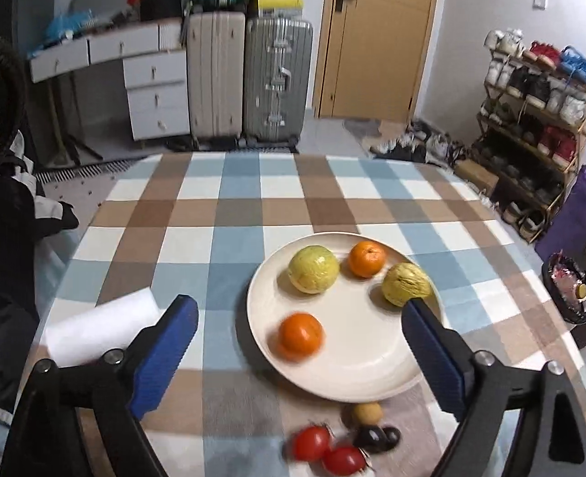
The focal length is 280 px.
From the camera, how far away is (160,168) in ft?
1.534

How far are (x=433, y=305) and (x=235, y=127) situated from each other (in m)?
1.461

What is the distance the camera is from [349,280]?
31.2 cm

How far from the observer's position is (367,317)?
27.8 centimetres

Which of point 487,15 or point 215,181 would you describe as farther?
point 487,15

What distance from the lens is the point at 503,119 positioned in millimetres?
1116

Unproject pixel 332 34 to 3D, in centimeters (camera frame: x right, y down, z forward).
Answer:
(27.2, -143.7, 160.0)

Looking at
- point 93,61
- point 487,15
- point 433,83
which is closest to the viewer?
point 93,61

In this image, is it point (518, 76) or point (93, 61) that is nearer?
point (518, 76)

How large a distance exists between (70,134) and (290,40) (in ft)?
5.537

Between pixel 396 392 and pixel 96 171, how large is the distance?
1687mm

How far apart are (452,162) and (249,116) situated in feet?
4.302

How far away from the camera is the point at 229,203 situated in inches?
15.98

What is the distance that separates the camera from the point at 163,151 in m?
1.437

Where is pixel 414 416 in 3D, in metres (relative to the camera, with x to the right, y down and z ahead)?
(0.108, 0.164, 0.201)

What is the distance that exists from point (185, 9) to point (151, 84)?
1.450 ft

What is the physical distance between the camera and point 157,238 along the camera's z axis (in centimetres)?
33.9

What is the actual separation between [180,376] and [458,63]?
239.9cm

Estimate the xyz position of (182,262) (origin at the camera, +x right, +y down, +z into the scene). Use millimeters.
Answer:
(-131, 30, 315)

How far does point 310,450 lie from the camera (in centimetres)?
16.2

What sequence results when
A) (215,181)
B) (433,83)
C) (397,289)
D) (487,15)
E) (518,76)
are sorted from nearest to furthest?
(397,289)
(215,181)
(518,76)
(487,15)
(433,83)

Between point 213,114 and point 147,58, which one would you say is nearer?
point 147,58

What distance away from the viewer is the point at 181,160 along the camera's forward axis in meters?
0.489
